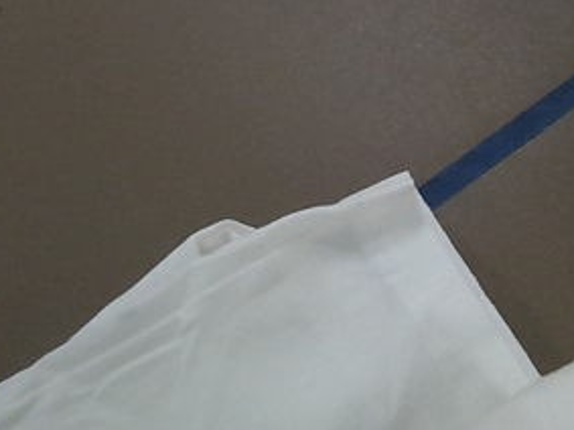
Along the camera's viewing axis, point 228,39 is 36 centimetres out.
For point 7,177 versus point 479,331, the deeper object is point 7,177.
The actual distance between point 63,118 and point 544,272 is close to 19 centimetres.
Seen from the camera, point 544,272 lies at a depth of 29 centimetres.
